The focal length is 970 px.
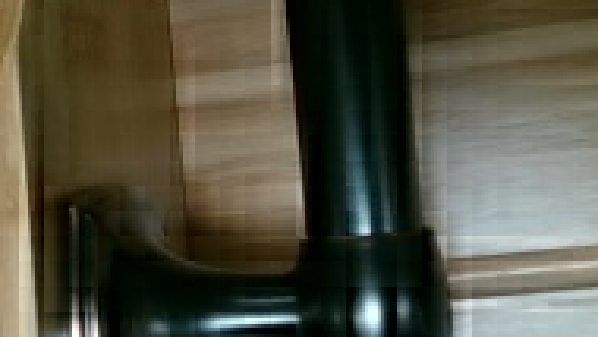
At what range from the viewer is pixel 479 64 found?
9.06 inches

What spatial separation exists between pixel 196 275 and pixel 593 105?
106mm

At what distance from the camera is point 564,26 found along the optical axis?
8.94 inches

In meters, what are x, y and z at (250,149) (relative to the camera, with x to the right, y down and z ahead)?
(-0.012, -0.005, 0.236)

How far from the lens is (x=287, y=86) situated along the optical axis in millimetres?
235

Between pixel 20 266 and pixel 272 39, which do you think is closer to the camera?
pixel 20 266

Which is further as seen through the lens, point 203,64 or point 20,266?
point 203,64

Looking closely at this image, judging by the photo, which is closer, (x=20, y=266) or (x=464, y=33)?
(x=20, y=266)

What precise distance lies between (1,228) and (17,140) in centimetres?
1.4

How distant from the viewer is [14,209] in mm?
154

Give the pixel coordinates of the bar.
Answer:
[350,74]

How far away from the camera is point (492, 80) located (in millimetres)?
230

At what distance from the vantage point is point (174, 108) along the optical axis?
0.774ft

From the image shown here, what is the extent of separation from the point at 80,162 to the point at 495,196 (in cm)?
10.2

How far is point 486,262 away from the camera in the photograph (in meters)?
0.231

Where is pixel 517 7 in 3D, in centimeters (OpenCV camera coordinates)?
(5.1, -3.8, 22.9)

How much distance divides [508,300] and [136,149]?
3.67 inches

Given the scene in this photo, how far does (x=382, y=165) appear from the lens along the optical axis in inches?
6.86
